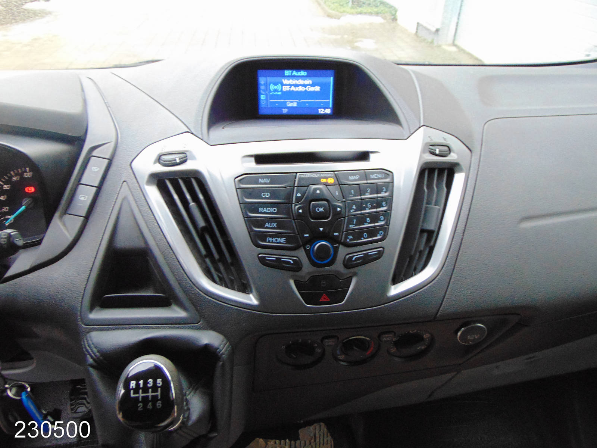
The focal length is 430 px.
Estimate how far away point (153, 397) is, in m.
0.387
